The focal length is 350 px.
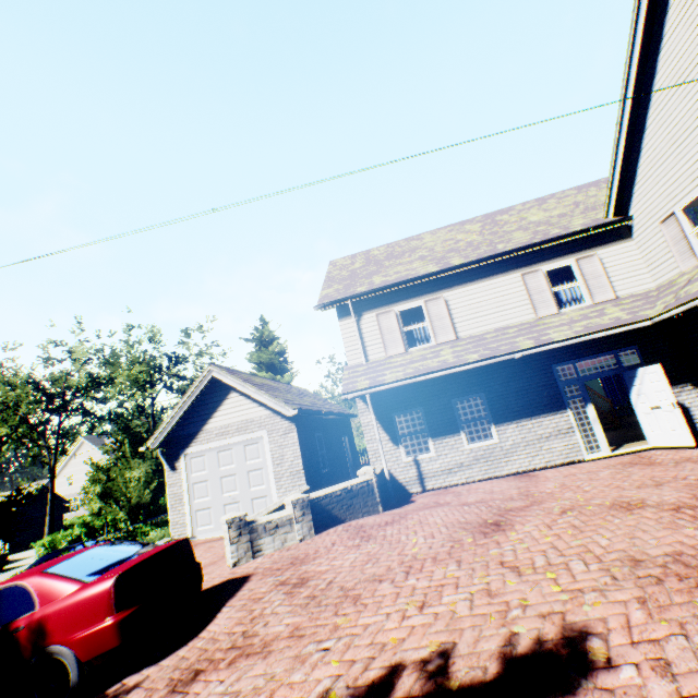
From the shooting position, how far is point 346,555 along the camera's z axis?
19.5ft

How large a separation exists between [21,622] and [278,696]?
362 centimetres

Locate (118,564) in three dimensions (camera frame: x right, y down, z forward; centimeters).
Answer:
(-315, 294, 477)

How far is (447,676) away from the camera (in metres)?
2.70

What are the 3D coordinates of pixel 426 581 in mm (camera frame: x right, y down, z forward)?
(967, 2888, 4328)

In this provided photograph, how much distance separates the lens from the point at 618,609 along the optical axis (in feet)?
9.91

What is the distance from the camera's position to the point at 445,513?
7477 mm

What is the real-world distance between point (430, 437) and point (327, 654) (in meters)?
8.47

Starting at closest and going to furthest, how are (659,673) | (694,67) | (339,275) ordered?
(659,673) → (694,67) → (339,275)

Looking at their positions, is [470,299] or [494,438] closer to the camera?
[494,438]

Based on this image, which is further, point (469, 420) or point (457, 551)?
point (469, 420)

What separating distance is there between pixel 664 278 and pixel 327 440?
43.6 feet

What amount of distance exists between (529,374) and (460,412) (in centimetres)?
247

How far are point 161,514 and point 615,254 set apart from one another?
43375 mm

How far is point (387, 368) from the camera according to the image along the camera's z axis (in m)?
11.5

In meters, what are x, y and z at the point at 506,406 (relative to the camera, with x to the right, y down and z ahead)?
(5.01, 1.82, 11.09)

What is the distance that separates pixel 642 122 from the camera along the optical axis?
9.77m

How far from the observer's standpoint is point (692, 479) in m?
6.55

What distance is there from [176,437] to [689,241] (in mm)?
17183

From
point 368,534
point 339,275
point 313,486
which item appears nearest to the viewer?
point 368,534

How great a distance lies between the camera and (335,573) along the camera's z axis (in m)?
5.29

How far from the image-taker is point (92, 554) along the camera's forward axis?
5.00m

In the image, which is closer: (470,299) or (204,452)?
(470,299)
